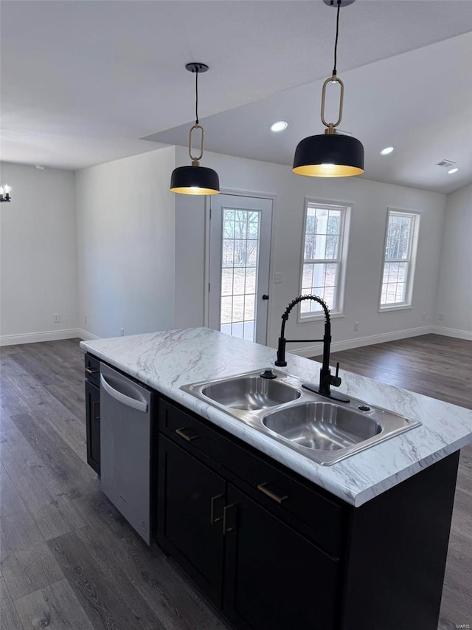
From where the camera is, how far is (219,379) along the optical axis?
1.96 metres

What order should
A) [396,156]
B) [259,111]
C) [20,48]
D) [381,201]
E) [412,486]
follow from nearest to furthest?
[412,486] < [20,48] < [259,111] < [396,156] < [381,201]

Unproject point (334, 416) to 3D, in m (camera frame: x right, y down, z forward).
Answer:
(0.39, 0.40, 1.70)

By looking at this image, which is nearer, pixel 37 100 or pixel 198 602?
pixel 198 602

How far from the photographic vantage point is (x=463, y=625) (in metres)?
1.78

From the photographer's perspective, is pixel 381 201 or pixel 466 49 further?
pixel 381 201

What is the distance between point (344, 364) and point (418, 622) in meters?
4.15

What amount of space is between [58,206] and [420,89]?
15.8ft

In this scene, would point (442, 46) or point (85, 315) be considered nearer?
point (442, 46)

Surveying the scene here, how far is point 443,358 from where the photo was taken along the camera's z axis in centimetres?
616

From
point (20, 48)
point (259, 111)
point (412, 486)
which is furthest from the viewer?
point (259, 111)

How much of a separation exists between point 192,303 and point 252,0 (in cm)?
314

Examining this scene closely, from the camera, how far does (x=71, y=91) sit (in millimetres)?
2859

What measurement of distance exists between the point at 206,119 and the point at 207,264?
1.43 meters

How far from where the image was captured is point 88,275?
243 inches

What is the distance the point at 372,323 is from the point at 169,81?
515cm

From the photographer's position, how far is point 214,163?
4.58 meters

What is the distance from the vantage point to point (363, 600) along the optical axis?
1255mm

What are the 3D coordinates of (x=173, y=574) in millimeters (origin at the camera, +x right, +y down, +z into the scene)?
(-291, 1213, 2014)

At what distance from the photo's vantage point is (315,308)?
6082mm

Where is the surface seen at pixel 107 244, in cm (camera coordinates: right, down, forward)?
(-166, -90, 556)

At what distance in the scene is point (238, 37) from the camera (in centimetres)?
202

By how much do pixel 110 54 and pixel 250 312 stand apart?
3.32 meters
